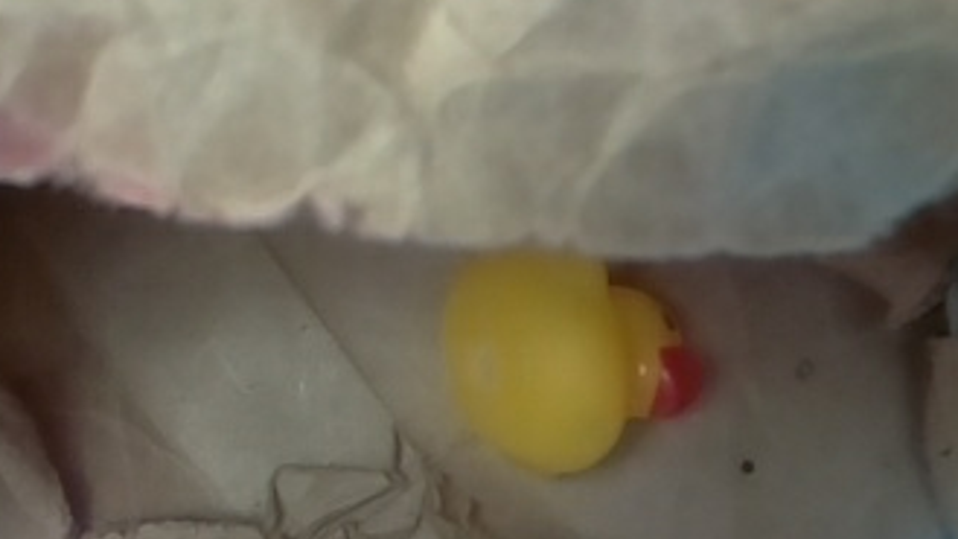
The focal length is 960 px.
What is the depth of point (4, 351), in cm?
13.7
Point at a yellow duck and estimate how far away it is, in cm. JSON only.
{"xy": [554, 356], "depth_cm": 12.1}
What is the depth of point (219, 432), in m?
0.14
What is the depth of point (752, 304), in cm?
14.4
